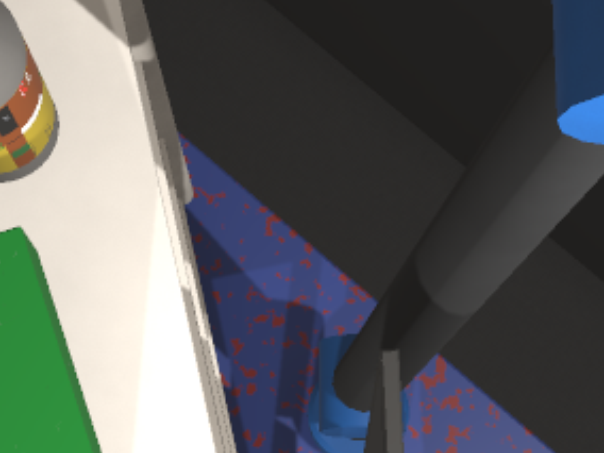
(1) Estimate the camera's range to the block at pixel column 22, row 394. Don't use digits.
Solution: seventy-five centimetres
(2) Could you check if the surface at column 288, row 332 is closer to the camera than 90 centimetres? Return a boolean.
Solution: false
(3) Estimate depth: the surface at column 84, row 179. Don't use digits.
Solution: eighty-three centimetres
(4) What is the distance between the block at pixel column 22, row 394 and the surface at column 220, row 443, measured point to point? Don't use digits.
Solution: twenty-one centimetres
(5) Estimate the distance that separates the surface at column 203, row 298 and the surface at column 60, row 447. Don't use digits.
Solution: fifty-one centimetres
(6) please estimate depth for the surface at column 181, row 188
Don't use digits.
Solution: one hundred twenty-five centimetres
